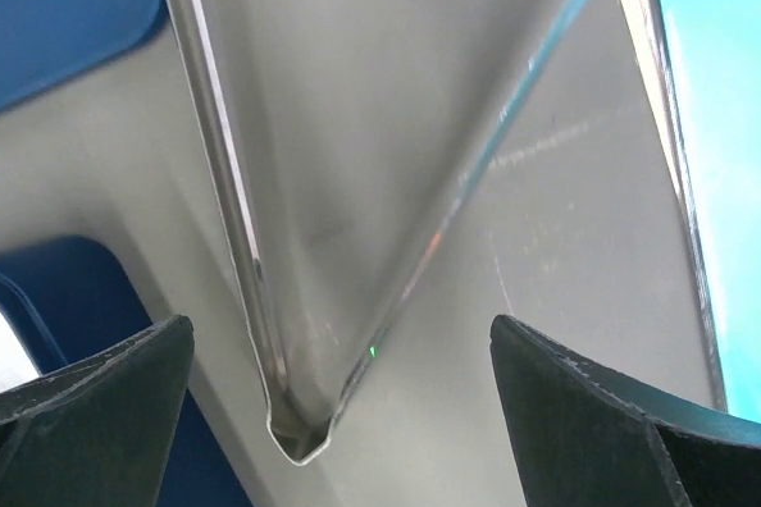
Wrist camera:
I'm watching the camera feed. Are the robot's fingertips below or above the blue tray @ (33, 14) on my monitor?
Below.
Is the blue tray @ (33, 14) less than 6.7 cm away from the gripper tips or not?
No.
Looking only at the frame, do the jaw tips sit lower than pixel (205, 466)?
No.
